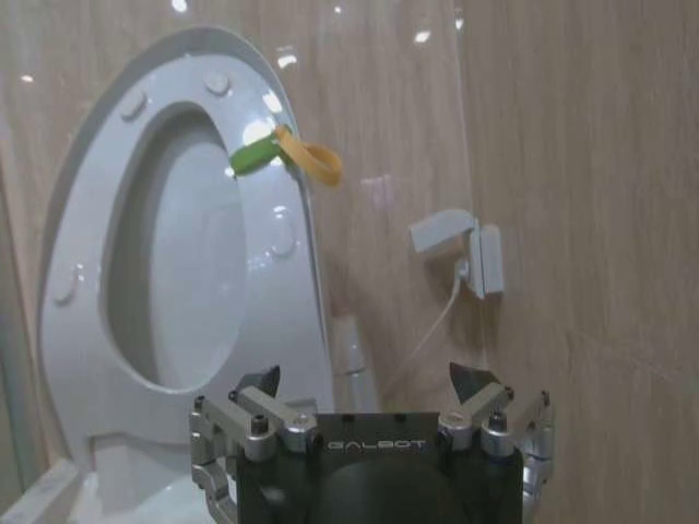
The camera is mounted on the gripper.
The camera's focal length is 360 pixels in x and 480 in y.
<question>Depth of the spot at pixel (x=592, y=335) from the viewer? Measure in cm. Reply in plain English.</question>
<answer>The z-distance from the camera to the spot at pixel (x=592, y=335) is 40.5 centimetres.</answer>
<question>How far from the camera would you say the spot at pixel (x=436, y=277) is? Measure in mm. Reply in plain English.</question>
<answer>The z-distance from the camera to the spot at pixel (x=436, y=277) is 800 millimetres.</answer>
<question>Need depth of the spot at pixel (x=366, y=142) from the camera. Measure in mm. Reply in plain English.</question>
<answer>Measured from the camera, the spot at pixel (x=366, y=142) is 797 millimetres away.</answer>
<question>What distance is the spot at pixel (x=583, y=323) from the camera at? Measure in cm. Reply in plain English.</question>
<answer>The spot at pixel (x=583, y=323) has a depth from the camera of 42.2 centimetres.</answer>
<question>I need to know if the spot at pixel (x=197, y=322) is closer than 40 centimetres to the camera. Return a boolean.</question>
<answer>false</answer>
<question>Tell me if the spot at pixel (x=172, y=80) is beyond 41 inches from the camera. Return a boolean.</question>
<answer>false</answer>
